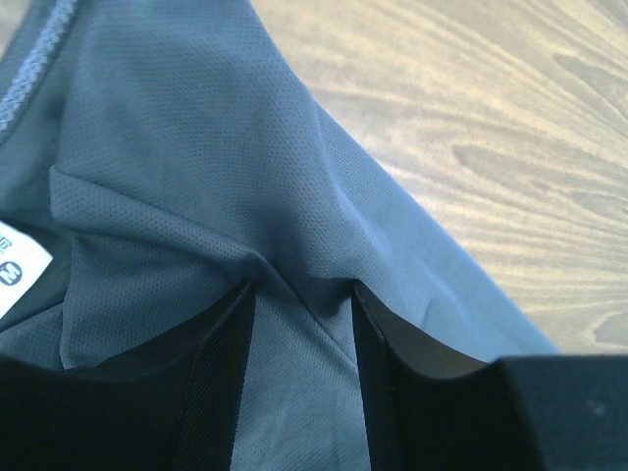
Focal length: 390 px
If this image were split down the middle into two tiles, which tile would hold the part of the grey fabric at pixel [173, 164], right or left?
left
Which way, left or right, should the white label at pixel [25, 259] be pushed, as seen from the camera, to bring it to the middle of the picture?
right
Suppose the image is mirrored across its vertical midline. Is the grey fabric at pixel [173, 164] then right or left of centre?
right
